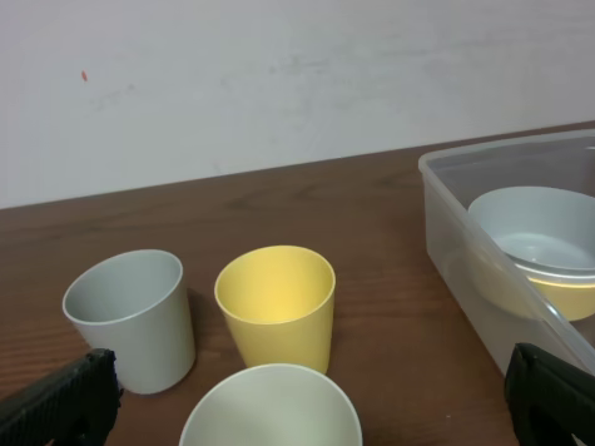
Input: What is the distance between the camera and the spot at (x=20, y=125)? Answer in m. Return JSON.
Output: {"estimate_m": 0.529}
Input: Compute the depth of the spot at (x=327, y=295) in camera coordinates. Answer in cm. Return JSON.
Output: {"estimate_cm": 26.3}
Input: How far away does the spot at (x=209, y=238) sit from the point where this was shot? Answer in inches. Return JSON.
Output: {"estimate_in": 18.1}
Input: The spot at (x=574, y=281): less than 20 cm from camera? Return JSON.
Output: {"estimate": false}
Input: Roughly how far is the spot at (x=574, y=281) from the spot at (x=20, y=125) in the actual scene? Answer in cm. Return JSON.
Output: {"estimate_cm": 62.7}
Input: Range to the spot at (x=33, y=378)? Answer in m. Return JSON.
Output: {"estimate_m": 0.318}
